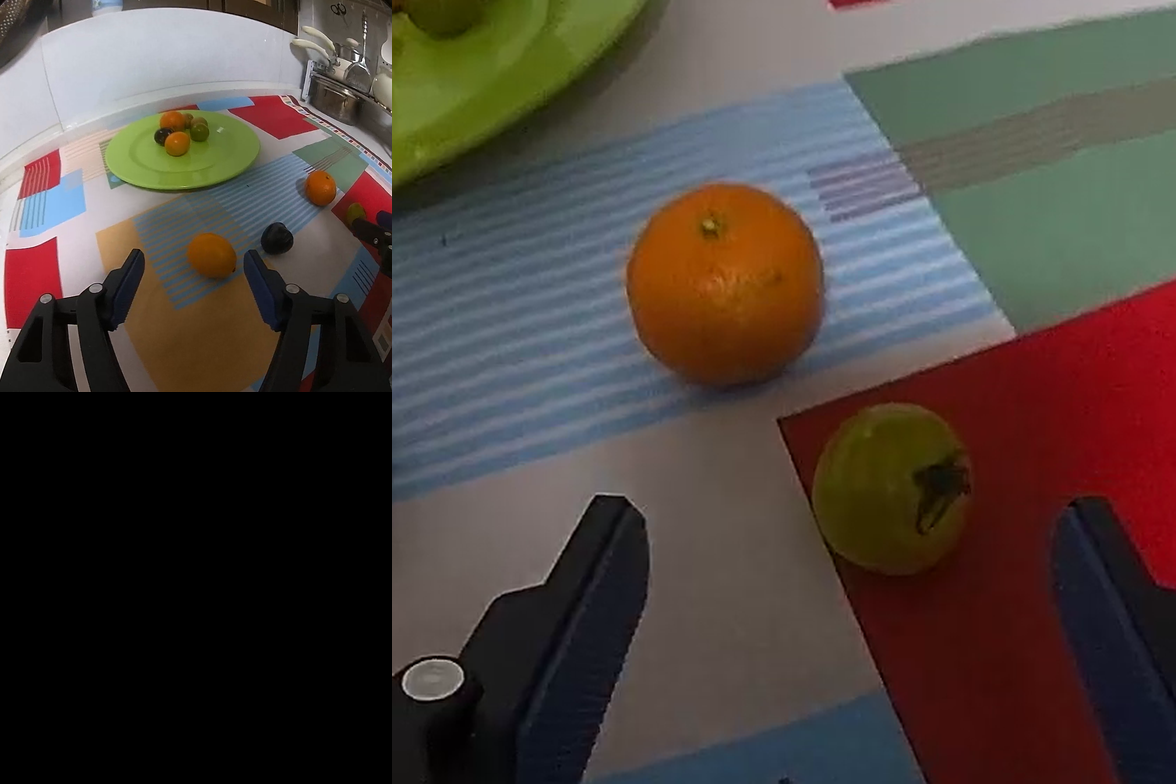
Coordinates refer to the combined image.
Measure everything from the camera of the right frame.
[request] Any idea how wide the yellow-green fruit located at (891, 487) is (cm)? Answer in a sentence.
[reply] The physical width of the yellow-green fruit located at (891, 487) comes out to 2.7 centimetres.
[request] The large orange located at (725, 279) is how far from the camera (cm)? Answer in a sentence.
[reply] From the lens, the large orange located at (725, 279) is about 16.2 centimetres away.
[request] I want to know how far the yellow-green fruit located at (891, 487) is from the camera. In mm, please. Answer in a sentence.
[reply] The yellow-green fruit located at (891, 487) appears at a camera distance of 139 millimetres.
